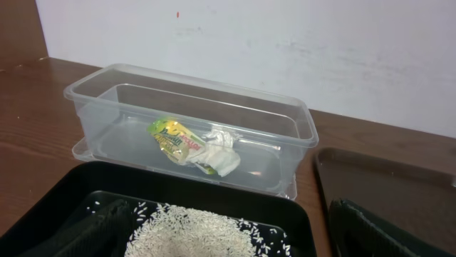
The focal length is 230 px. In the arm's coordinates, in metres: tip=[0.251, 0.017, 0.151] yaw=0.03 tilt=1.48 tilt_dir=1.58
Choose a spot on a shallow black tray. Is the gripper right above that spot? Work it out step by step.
Shallow black tray: at (100, 181)
Spot straight below the gripper: below the image
Gap right in the image: about -0.131 m
Gap up in the image: about 0.143 m
Image right, in the arm's axes = (cos(yaw), sin(yaw)) = (cos(0.03), sin(0.03)) = (1.000, 0.030)
Image up, in the arm's axes = (-sin(yaw), cos(yaw)) = (-0.030, 1.000)
Move = gap right * image right + gap up * image up = -0.131 * (1.000, 0.030) + 0.143 * (-0.030, 1.000) = (-0.135, 0.139) m
New position = tip + move = (0.251, 0.017) + (-0.135, 0.139) = (0.116, 0.156) m
Length of the move = sqrt((-0.135)^2 + 0.139^2) = 0.194 m
Lined up (within 0.02 m)? 0.194 >= 0.02, so no
